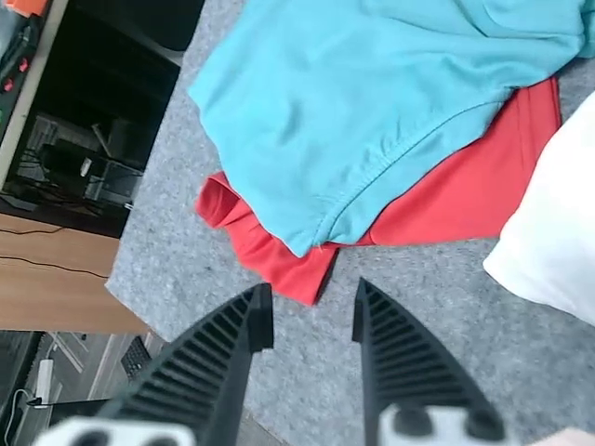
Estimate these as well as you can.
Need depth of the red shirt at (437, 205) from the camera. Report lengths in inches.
10in
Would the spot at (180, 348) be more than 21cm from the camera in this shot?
No
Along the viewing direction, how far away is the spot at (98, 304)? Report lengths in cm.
134cm
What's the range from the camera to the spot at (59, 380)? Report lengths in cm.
176cm
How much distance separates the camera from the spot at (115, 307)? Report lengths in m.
1.38m
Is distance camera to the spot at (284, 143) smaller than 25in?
Yes
